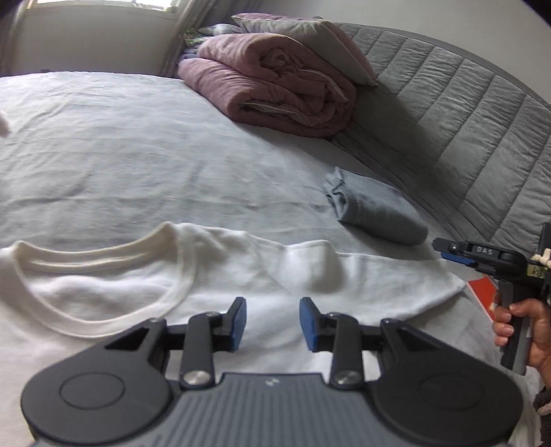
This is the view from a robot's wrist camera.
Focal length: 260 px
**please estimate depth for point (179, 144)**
Around 0.400 m.

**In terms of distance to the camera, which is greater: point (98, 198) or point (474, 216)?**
Point (474, 216).

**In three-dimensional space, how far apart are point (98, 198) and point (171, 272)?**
Around 0.124 m.

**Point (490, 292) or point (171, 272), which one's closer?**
Point (171, 272).

